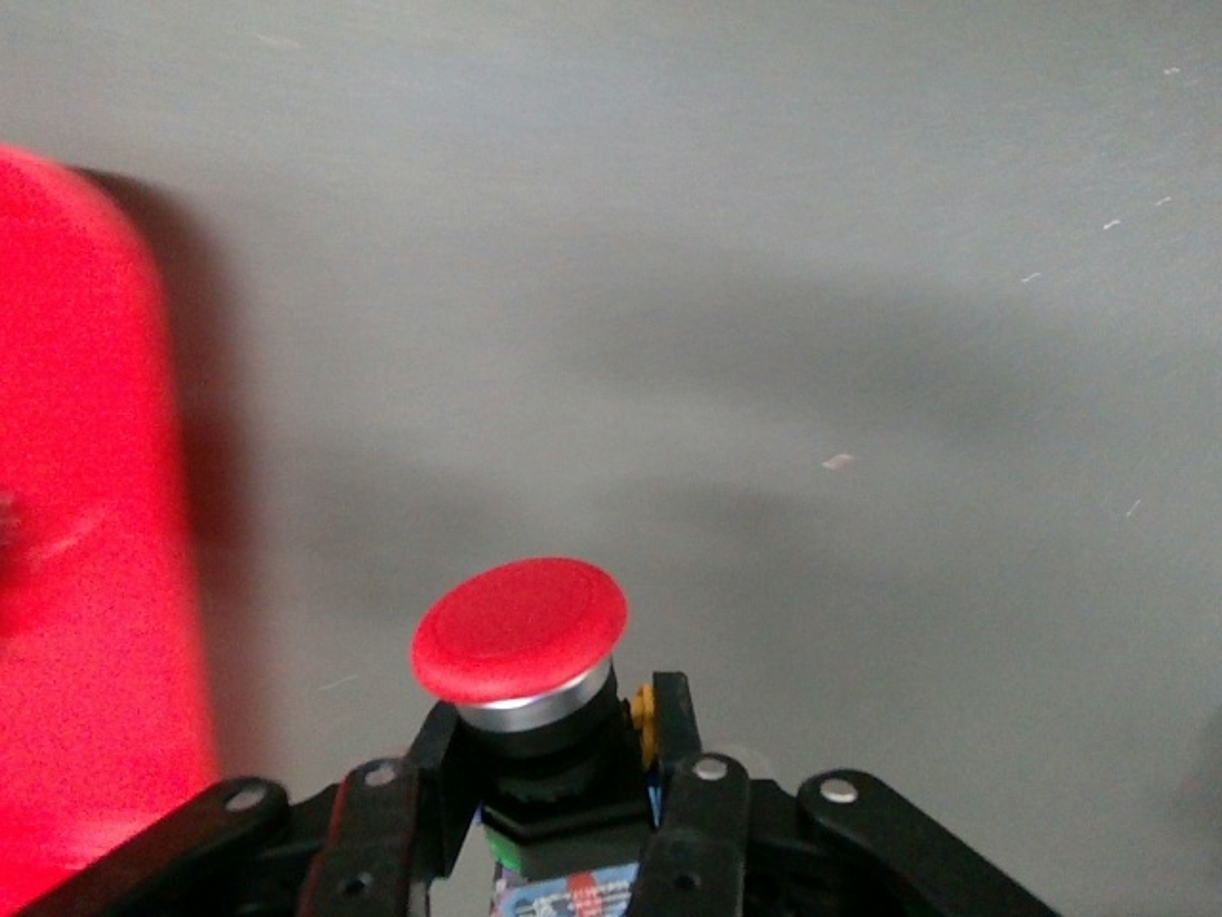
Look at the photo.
How broad is the red-capped button located at column 527, row 625? In cm, please. Answer: Close to 3.8 cm.
